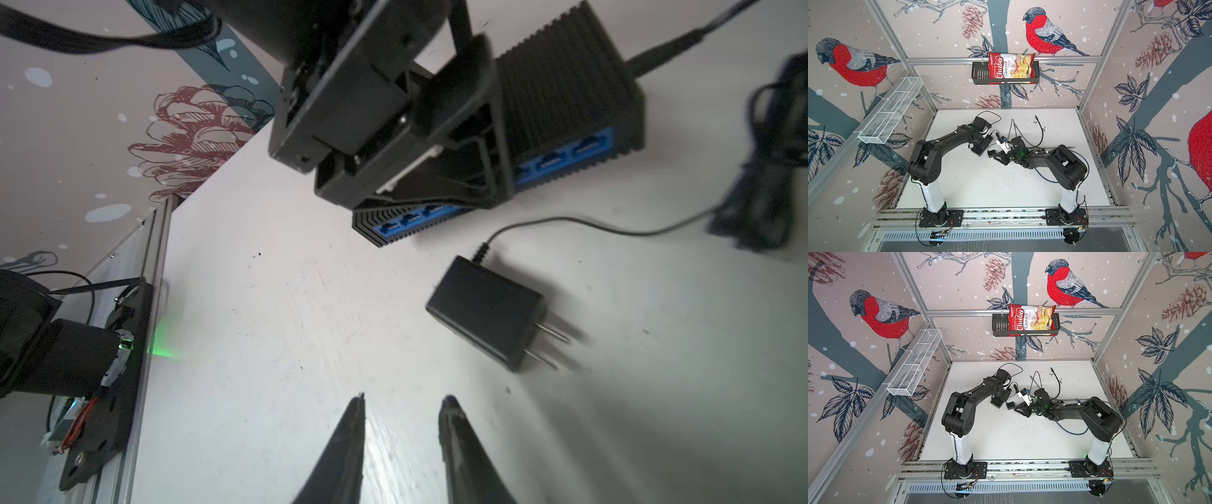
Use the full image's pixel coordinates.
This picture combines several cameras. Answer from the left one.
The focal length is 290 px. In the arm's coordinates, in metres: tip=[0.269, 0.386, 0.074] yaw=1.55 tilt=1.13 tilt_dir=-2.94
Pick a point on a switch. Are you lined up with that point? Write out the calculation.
Switch: pixel (564, 86)
Going straight down, the gripper lands at: (452, 425)
Offset right in the image ≈ 0.082 m
Offset up in the image ≈ 0.105 m
Image right, in the arm's axes = (cos(yaw), sin(yaw)) = (cos(1.55), sin(1.55)) = (0.021, 1.000)
Image up, in the arm's axes = (-sin(yaw), cos(yaw)) = (-1.000, 0.021)
Move = offset right × image right + offset up × image up = 0.082 × (0.021, 1.000) + 0.105 × (-1.000, 0.021) = (-0.103, 0.084) m
Target = tip + move = (0.269, 0.386) + (-0.103, 0.084) = (0.166, 0.470) m
Length of the move = √((-0.103)² + 0.084²) = 0.133 m
Lined up (within 0.02 m)? 0.133 ≥ 0.02, so no
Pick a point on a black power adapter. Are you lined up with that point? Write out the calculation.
Black power adapter: pixel (484, 305)
Going straight down, the gripper lands at: (452, 425)
Offset right in the image ≈ 0.029 m
Offset up in the image ≈ 0.044 m
Image right, in the arm's axes = (cos(yaw), sin(yaw)) = (cos(1.55), sin(1.55)) = (0.021, 1.000)
Image up, in the arm's axes = (-sin(yaw), cos(yaw)) = (-1.000, 0.021)
Move = offset right × image right + offset up × image up = 0.029 × (0.021, 1.000) + 0.044 × (-1.000, 0.021) = (-0.043, 0.030) m
Target = tip + move = (0.269, 0.386) + (-0.043, 0.030) = (0.226, 0.416) m
Length of the move = √((-0.043)² + 0.030²) = 0.052 m
Lined up (within 0.02 m)? 0.052 ≥ 0.02, so no
